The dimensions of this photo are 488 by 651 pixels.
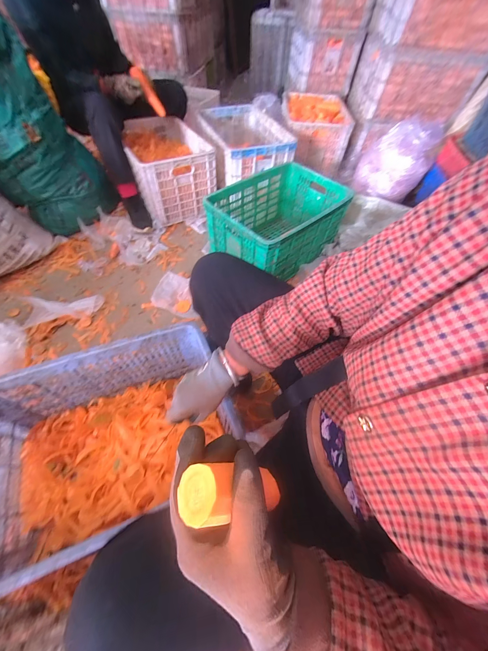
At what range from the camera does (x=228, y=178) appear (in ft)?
3.85

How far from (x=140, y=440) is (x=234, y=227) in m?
0.69

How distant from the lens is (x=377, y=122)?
4.294 feet

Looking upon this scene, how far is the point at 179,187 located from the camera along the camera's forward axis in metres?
1.09

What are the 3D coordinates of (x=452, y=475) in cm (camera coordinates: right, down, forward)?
(14.6, 10.5, 17.0)

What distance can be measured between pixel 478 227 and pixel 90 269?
3.813 feet

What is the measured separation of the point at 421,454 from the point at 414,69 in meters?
1.72

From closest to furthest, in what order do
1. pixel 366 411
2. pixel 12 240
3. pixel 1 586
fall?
pixel 366 411
pixel 1 586
pixel 12 240

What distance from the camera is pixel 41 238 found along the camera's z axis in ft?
3.39

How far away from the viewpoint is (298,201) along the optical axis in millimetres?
1135

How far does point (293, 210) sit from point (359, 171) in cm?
33.4

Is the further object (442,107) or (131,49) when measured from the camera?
(131,49)

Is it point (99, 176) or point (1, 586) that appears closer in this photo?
point (1, 586)

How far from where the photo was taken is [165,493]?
1.770 feet

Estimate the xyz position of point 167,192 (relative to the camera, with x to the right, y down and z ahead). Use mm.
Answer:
(-339, -592, 1078)

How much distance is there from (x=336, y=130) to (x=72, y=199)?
133.5 centimetres

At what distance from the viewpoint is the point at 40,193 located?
3.142 feet

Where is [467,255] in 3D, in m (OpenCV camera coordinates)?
(0.167, -0.053, 0.181)

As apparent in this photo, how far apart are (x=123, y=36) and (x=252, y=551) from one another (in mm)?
2822

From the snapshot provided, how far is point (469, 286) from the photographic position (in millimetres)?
167

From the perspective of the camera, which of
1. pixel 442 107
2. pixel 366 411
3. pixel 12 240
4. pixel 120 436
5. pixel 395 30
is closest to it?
pixel 366 411

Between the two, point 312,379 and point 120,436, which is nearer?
point 312,379

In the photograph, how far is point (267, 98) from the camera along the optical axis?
1.72 meters
